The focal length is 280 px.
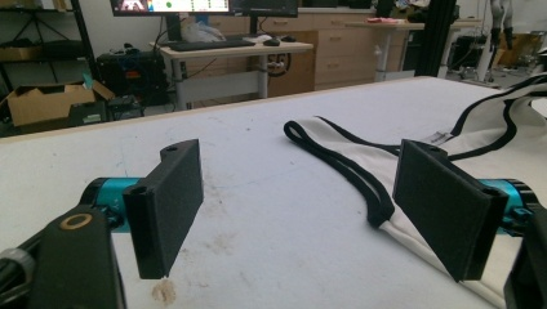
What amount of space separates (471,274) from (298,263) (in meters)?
0.106

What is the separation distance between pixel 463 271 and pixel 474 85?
0.664 meters

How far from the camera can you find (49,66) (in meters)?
2.401

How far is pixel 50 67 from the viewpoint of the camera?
2.400 metres

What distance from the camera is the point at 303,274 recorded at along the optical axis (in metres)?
0.159

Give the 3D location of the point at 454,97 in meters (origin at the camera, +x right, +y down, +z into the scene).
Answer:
(0.333, -0.103, 0.505)

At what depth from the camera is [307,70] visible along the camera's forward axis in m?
2.147

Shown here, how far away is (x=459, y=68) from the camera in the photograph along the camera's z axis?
117.14 inches

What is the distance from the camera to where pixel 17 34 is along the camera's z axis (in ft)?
7.549

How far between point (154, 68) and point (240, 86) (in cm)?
88.2

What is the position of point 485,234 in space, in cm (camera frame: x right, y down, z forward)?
(5.3, 2.0, 6.8)

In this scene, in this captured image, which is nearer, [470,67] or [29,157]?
[29,157]

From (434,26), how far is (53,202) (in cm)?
145.0

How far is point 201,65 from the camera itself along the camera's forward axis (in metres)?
1.728

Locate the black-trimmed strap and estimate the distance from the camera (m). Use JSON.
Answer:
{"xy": [351, 174], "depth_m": 0.250}

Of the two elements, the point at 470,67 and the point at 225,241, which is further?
the point at 470,67

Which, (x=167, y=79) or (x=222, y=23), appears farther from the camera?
(x=167, y=79)

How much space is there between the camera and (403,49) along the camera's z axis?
2.329 m
